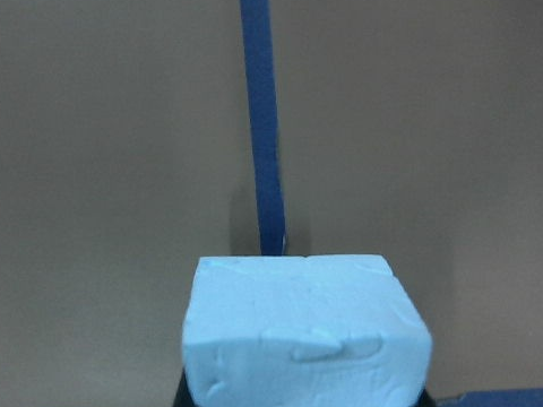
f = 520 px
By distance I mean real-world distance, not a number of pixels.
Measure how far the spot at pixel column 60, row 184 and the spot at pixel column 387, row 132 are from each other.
Roughly 0.123 m.
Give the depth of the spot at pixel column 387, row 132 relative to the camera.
Roughly 0.189 m.
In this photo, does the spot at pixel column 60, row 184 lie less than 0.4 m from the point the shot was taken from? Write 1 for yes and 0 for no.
1
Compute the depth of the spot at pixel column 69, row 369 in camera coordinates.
Roughly 0.212 m.
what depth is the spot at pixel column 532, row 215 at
Roughly 0.194 m.
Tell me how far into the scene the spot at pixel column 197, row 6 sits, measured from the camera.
Roughly 0.182 m.
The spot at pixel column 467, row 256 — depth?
Roughly 0.197 m.
